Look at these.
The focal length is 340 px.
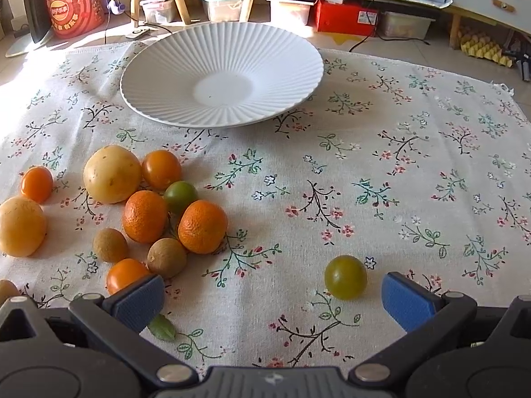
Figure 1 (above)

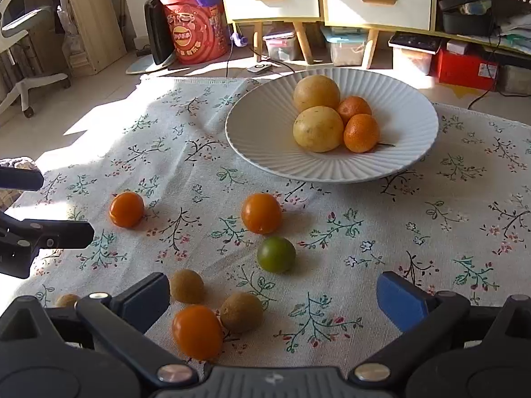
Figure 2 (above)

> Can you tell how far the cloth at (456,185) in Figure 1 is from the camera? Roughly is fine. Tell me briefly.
Roughly 287 mm.
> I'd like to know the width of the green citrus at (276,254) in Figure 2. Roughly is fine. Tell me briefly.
About 28 mm across.
